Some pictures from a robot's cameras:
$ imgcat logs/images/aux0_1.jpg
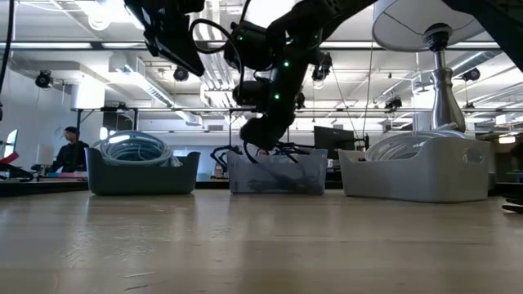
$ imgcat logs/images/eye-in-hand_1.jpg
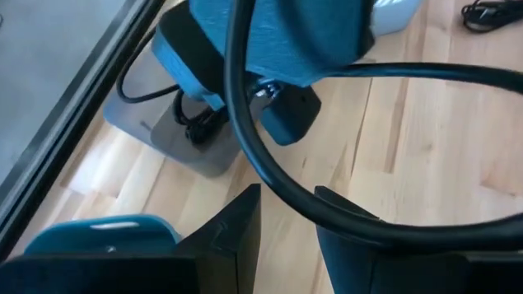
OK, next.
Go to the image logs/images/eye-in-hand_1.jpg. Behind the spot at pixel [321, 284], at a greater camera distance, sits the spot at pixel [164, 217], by 4.9 centimeters.
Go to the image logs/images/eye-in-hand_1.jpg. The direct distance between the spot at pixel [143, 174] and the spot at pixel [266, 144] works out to 16.2 centimeters.
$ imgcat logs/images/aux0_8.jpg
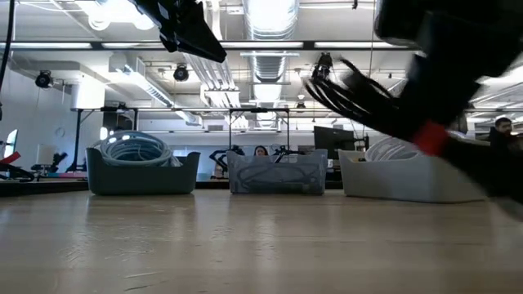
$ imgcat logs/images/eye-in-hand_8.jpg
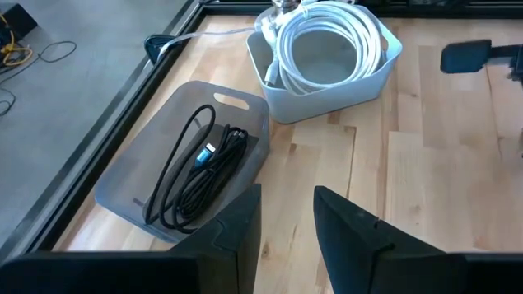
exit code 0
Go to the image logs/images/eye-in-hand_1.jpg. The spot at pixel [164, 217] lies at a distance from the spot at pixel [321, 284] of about 19.1 centimeters.
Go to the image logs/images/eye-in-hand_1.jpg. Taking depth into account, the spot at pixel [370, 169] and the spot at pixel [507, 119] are 17.2 centimeters apart.
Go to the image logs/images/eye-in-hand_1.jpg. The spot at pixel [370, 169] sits 30.6 centimeters from the camera.
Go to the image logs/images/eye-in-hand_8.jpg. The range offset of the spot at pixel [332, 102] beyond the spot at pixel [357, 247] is 32.0 centimeters.
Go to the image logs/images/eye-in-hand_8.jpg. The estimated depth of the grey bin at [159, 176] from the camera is 38.1 centimeters.
